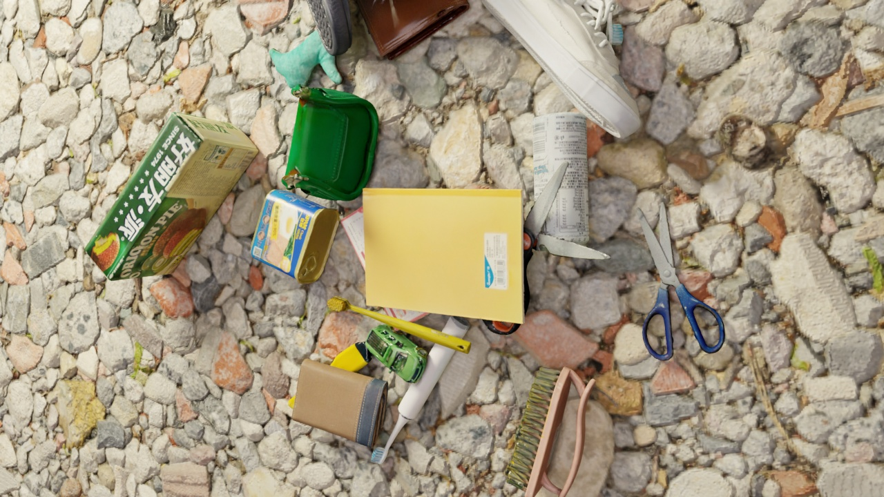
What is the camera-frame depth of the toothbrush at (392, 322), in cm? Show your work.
Edges: (328, 300), (470, 346)
Physical size across the line of sight ≈ 17.9 cm
Apparent size = √((470 - 328)² + (346 - 300)²) = 149 px
Focal length ≈ 630 px
Distance = focal length × physical size / apparent size = 630 × 17.9 / 149 = 75.7 cm
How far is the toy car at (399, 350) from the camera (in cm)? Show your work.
Edges: (370, 331), (423, 372)
Physical size across the line of sight ≈ 8.1 cm
Apparent size = √((423 - 370)² + (372 - 331)²) = 67 px
Distance = focal length × physical size / apparent size = 630 × 8.1 / 67 = 76.2 cm
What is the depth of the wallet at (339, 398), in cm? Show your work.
Edges: (296, 390), (384, 416)
Physical size across the line of sight ≈ 11.7 cm
Apparent size = √((384 - 296)² + (416 - 390)²) = 92 px
Distance = focal length × physical size / apparent size = 630 × 11.7 / 92 = 80.1 cm
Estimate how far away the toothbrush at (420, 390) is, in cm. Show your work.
Edges: (463, 319), (374, 462)
Physical size across the line of sight ≈ 20.7 cm
Apparent size = √((463 - 374)² + (462 - 319)²) = 168 px
Distance = focal length × physical size / apparent size = 630 × 20.7 / 168 = 77.6 cm
